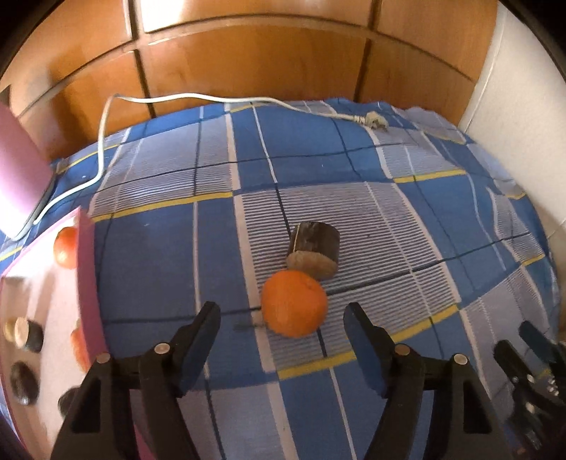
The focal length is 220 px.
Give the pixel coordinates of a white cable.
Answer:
[103,142]

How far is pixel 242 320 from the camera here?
0.135m

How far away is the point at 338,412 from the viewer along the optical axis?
103 mm

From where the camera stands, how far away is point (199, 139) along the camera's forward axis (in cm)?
23.7

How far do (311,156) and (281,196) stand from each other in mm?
73

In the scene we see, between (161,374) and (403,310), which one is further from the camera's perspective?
(403,310)

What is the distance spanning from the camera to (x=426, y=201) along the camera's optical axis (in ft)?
0.683

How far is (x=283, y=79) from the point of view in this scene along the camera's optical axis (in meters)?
0.290

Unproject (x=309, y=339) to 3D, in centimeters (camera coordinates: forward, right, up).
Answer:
(13.1, 1.8, -6.0)

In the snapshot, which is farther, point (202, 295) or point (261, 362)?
point (202, 295)

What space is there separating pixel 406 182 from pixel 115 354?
1.077ft

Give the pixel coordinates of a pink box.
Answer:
(87, 265)

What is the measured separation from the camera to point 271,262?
159mm

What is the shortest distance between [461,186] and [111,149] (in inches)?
19.61

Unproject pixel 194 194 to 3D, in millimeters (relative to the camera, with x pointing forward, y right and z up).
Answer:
(190, -81, 49)

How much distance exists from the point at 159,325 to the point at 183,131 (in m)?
0.249

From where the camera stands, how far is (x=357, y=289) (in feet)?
0.496

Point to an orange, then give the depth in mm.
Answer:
(294, 303), 112 mm

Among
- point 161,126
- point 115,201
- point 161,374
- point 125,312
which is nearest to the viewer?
point 161,374

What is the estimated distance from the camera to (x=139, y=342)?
4.61 inches
